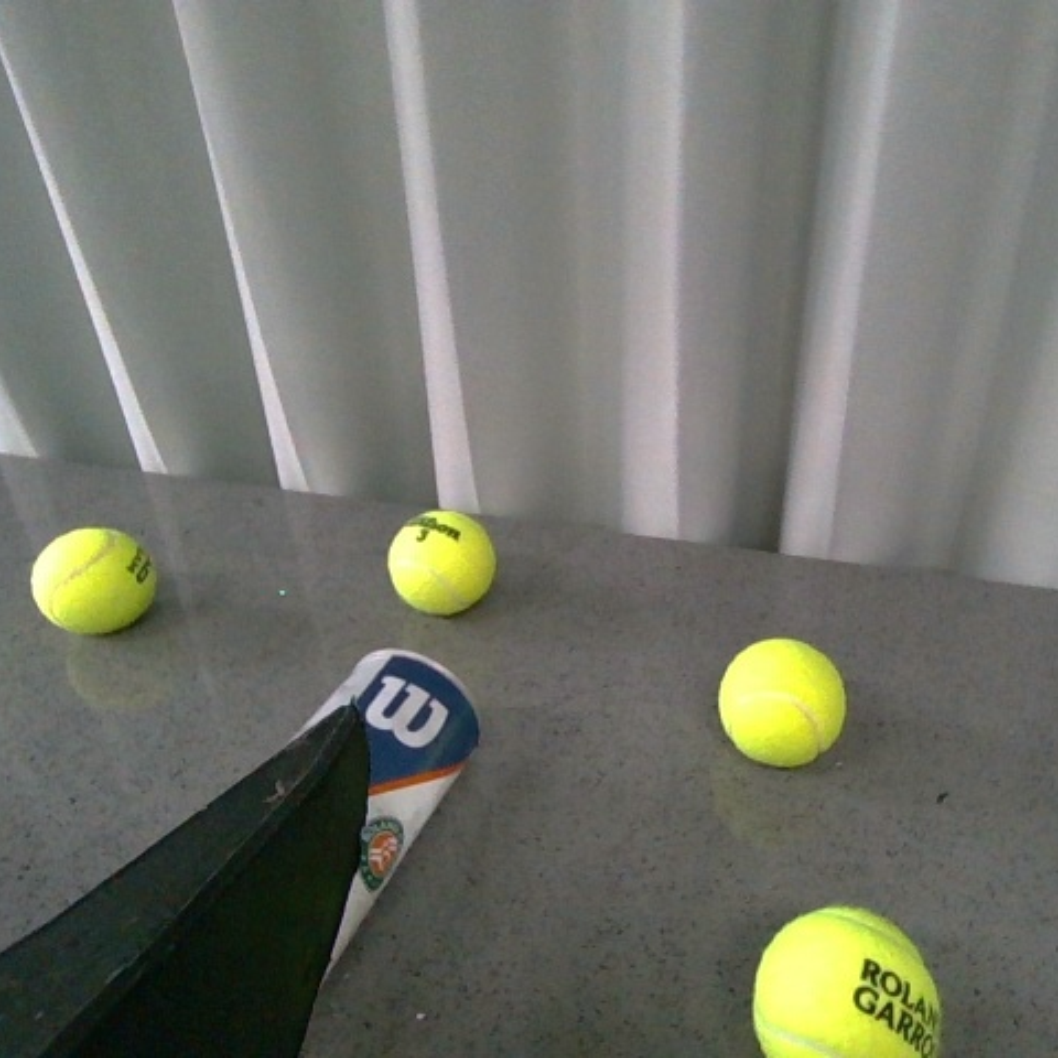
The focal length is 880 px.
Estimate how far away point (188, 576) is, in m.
0.629
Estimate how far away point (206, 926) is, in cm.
6.9
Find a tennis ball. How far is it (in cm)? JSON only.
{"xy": [847, 990], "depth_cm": 29.9}
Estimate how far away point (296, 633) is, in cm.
57.6
